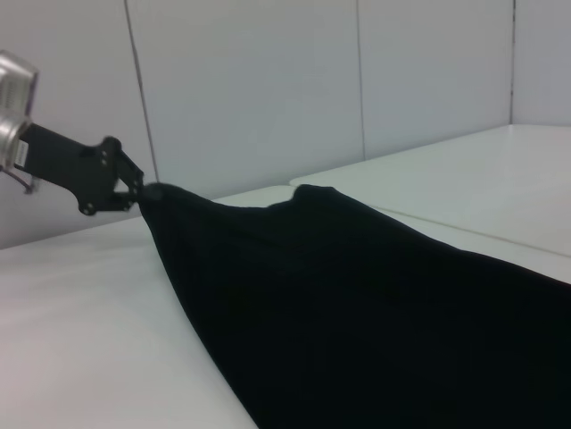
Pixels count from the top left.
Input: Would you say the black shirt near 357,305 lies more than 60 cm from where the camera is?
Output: No
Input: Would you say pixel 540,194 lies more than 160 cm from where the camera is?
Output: No
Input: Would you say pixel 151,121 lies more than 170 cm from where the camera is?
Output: No
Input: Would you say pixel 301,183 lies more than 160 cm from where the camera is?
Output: No
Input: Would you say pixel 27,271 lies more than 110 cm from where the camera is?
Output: No
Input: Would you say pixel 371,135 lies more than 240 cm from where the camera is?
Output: No
